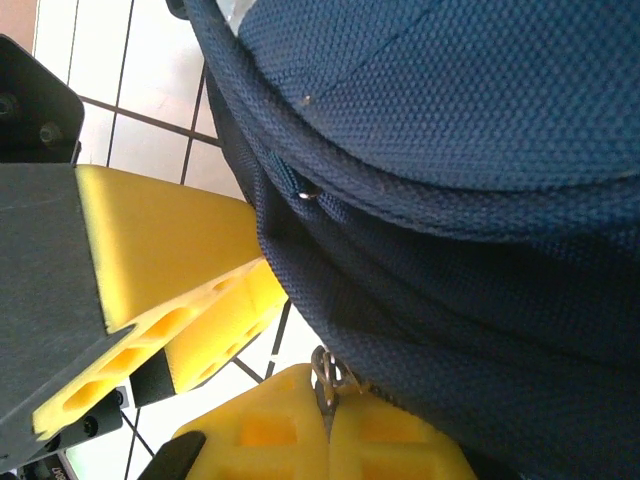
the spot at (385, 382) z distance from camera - 6.2 cm.
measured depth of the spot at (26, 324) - 6.8 cm.
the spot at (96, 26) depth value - 30.1 cm.
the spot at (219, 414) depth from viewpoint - 6.9 cm.
